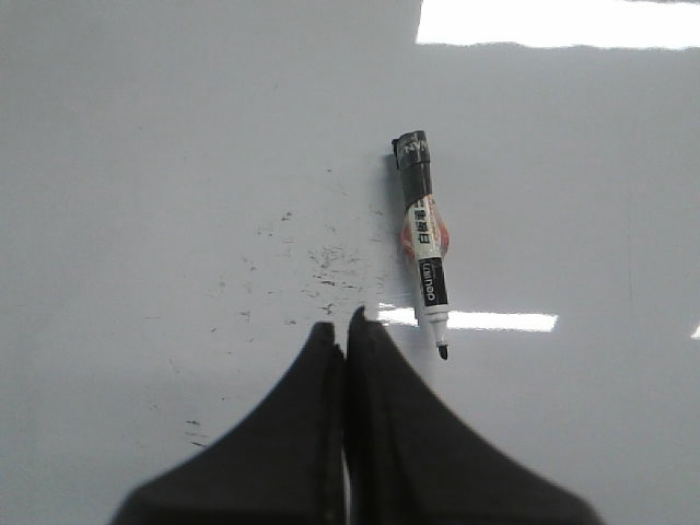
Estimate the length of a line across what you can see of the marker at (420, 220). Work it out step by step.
Actual span ~ 12.0 cm
Edge pixels: (401, 136), (446, 330)
Span in pixels = sqrt((446 - 401)**2 + (330 - 136)**2) = 199 px
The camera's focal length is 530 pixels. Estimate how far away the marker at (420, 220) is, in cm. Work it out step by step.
Depth = focal length * actual span / span in pixels = 530 * 12.0 / 199 = 32.0 cm
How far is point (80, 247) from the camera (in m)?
0.34
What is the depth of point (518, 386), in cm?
32.7
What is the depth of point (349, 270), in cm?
33.8
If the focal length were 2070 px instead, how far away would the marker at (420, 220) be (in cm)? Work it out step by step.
Depth = focal length * actual span / span in pixels = 2070 * 12.0 / 199 = 124.8 cm
